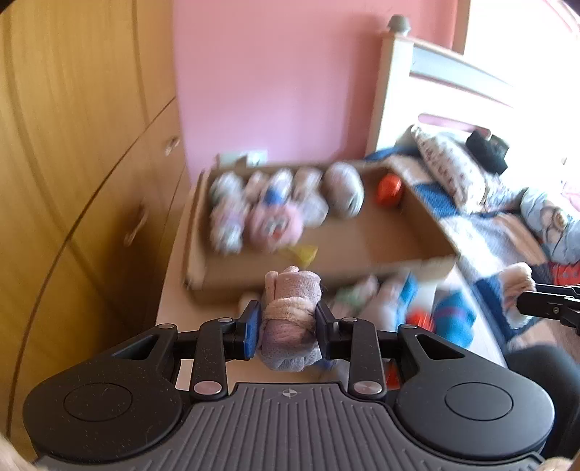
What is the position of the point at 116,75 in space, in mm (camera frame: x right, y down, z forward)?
(-278, -279, 305)

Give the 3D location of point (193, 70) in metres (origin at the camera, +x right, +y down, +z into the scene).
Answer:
(-0.298, -0.550, 0.673)

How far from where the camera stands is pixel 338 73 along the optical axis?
2.478ft

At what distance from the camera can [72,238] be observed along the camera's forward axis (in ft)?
0.80

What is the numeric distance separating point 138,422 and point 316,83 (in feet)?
3.10

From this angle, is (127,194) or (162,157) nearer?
(127,194)

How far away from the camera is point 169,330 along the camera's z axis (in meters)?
0.09

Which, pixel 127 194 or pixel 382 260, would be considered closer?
pixel 382 260

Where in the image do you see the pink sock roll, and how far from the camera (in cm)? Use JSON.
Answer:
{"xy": [290, 319], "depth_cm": 12.8}

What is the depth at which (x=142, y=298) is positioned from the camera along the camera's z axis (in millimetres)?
446

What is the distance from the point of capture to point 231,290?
26.4cm

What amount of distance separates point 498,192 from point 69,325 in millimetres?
1109

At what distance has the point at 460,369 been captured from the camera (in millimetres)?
61

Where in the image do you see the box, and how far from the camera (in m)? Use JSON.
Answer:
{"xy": [392, 239], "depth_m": 0.371}

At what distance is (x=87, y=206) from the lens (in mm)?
278

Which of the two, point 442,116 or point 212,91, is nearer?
point 212,91

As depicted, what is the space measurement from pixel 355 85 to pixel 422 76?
0.797 feet

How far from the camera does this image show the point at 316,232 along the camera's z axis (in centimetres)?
37.4

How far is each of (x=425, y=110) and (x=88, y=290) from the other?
1.07 m
